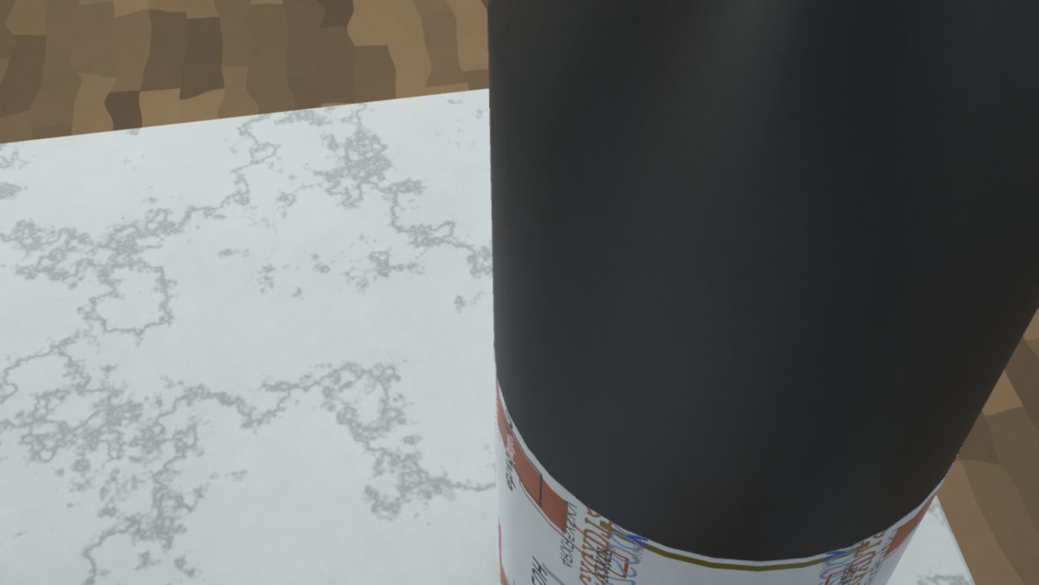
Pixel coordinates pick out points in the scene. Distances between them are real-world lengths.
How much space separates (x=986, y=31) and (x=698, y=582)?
0.364ft

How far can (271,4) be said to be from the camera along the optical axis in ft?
5.074

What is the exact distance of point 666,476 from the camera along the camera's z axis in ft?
0.609

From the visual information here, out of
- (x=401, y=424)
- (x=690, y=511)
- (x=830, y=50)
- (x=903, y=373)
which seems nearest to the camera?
(x=830, y=50)

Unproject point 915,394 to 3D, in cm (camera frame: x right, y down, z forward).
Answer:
(5.4, 1.4, 16.6)

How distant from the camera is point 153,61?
4.849 feet

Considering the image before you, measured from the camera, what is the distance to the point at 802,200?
13.7cm

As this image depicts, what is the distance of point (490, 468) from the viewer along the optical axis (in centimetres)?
38.8

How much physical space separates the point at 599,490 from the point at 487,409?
204 millimetres

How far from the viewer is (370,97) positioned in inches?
56.72

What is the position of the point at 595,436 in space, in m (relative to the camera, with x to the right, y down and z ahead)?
(0.012, 0.022, 0.188)

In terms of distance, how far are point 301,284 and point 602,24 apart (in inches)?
12.03

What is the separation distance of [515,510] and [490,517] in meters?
0.141

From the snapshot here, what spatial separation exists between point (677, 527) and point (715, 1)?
0.094 metres

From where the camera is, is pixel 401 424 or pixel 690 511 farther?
pixel 401 424

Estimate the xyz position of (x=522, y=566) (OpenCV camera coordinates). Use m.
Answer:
(0.001, 0.056, 0.251)

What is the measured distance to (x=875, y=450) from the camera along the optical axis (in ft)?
0.578

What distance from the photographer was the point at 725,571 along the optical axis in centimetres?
20.3

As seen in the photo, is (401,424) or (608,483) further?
(401,424)

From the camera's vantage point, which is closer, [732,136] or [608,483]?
[732,136]

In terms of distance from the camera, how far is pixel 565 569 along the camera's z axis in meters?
0.230

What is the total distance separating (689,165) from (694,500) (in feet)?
0.221

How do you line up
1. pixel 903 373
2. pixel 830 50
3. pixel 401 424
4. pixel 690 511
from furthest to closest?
pixel 401 424 > pixel 690 511 > pixel 903 373 > pixel 830 50
